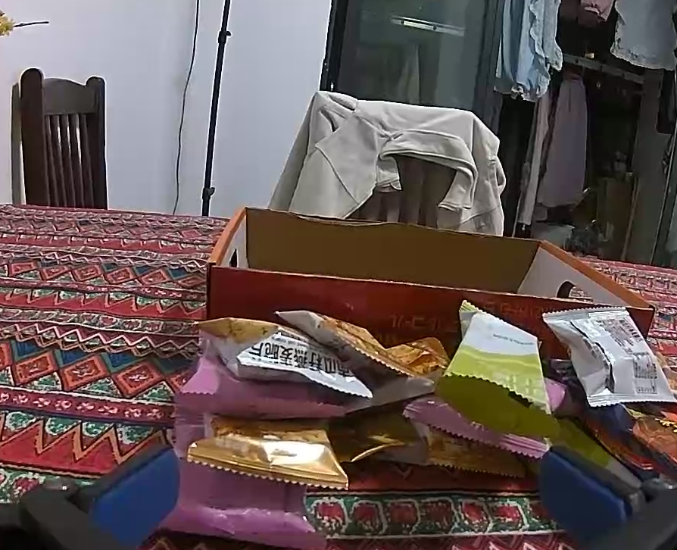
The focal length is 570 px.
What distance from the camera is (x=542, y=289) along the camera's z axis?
57.4cm

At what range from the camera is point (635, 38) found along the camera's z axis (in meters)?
2.811

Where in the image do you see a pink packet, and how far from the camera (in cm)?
(234,499), 21.5 cm

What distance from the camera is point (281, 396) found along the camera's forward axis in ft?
0.820

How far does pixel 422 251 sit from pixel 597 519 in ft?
1.657

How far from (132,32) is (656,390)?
1.571 m

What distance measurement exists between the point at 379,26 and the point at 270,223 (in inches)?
74.31

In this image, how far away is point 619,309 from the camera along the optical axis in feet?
1.133

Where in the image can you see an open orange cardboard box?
(411,281)

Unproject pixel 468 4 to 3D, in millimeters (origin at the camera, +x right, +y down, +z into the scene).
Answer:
(535, -1149, 2161)

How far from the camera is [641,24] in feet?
9.117

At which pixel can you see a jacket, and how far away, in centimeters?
(357, 145), 139.6 centimeters

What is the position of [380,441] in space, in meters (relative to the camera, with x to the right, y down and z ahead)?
(0.021, 0.083, 0.276)

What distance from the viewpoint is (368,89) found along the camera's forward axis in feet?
7.416

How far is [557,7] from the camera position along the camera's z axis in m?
2.608

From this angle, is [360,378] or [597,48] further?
[597,48]

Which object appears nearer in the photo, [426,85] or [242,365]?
[242,365]

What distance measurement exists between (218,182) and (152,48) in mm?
583

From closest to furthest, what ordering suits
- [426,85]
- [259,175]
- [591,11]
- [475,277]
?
[475,277], [259,175], [426,85], [591,11]

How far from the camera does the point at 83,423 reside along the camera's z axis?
0.287 metres
